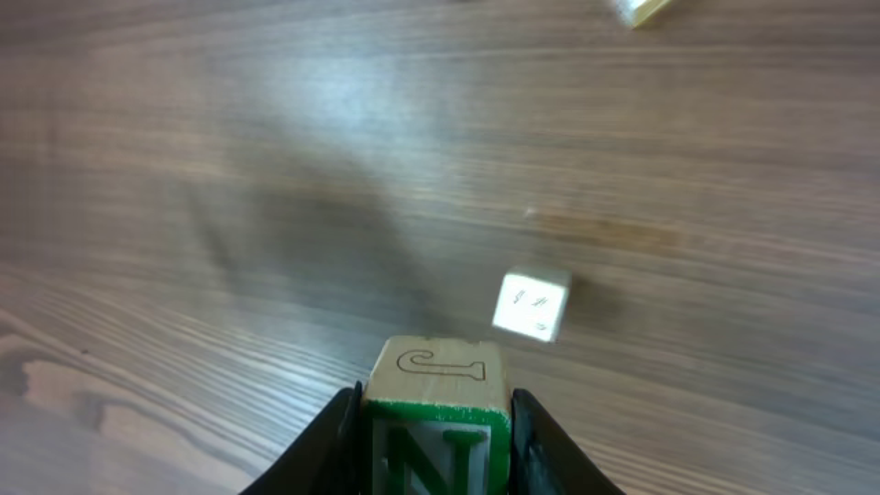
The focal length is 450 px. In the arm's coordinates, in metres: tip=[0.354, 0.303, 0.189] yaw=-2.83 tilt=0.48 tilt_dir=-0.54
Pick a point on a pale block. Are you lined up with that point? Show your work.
Pale block: at (532, 297)
Going straight down, the gripper lands at: (434, 409)
Error right in the picture ≈ 0.003 m
Error up in the picture ≈ -0.001 m
Picture right, in the arm's axes = (cos(yaw), sin(yaw)) = (cos(-2.83), sin(-2.83)) = (-0.952, -0.307)
Picture up, in the arm's axes = (-sin(yaw), cos(yaw)) = (0.307, -0.952)
Move = error right × picture right + error up × picture up = 0.003 × (-0.952, -0.307) + (-0.001) × (0.307, -0.952) = (-0.003, 0.000) m
Goal = tip + move = (0.354, 0.303) + (-0.003, 0.000) = (0.351, 0.303) m
Length of the move = √((-0.003)² + 0.000²) = 0.003 m
Lined up (within 0.02 m)? 0.003 < 0.02, so yes
